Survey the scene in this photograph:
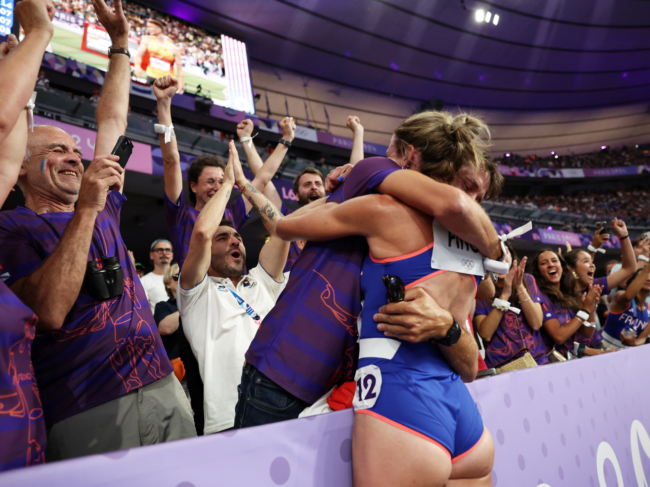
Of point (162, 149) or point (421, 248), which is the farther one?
point (162, 149)

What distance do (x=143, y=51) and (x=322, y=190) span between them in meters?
12.4

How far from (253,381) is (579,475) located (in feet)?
5.13

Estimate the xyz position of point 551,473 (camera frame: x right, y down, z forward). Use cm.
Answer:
(94, 95, 168)

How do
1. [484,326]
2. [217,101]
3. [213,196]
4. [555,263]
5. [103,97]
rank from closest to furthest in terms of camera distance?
[103,97], [213,196], [484,326], [555,263], [217,101]

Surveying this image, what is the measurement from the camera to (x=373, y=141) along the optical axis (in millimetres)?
20304

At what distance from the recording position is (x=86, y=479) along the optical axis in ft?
2.43

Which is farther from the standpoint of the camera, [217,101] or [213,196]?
[217,101]

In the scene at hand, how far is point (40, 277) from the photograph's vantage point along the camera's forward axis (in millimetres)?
1141

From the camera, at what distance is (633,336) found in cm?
424

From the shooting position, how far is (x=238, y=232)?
2.46 meters

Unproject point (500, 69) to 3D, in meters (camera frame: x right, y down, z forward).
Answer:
(7.72, -7.64, 17.87)

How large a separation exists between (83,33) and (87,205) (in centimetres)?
1352

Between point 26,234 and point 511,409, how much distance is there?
1864mm

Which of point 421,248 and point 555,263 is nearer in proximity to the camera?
point 421,248

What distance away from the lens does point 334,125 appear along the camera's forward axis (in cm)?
1937

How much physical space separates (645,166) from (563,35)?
11.4 m

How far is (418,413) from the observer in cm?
103

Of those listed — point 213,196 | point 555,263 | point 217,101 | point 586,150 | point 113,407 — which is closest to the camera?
point 113,407

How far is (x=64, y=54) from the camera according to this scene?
38.5 ft

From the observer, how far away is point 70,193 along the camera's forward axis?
5.03ft

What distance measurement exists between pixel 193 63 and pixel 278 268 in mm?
13743

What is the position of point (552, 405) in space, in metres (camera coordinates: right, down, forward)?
(1.03, 0.73, 1.83)
